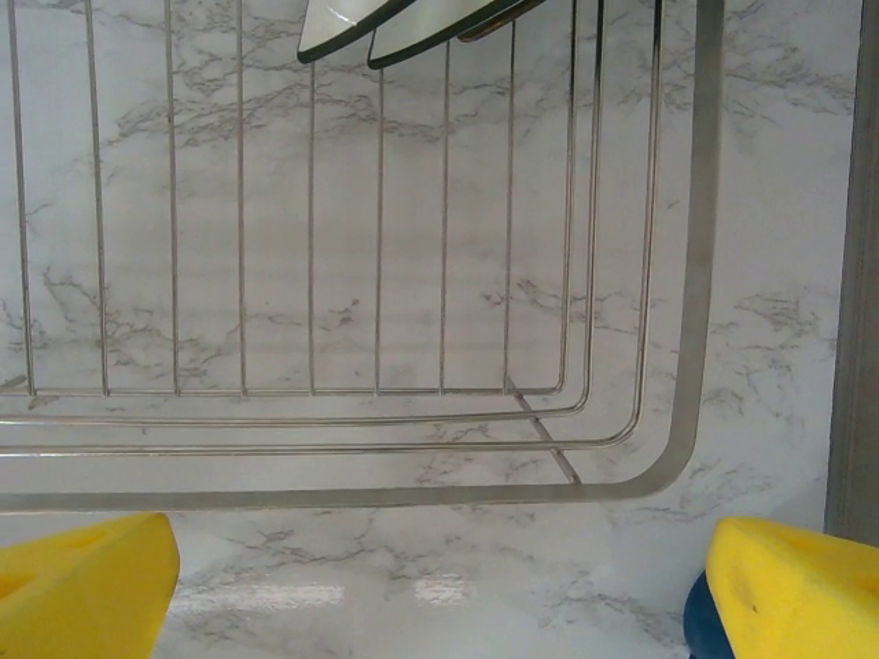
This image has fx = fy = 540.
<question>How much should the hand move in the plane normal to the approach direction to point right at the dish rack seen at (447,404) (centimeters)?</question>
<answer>right: 0.2 / down: 7.8</answer>
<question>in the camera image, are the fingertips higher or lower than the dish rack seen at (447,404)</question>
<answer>lower</answer>
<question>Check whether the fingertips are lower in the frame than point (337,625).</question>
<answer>no</answer>
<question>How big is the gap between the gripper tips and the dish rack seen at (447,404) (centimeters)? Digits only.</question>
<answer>18.7</answer>
